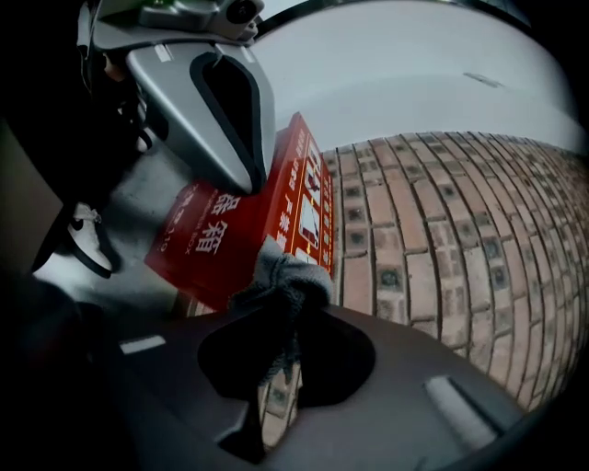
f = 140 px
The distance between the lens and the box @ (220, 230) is 16.2 cm.
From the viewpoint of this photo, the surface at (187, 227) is 23.3 cm away.
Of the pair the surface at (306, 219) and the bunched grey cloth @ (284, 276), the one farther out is the surface at (306, 219).
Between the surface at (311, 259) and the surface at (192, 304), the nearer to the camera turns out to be the surface at (311, 259).
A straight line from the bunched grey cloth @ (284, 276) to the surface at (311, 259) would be 8.5 cm long.
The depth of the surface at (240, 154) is 6.8 cm.
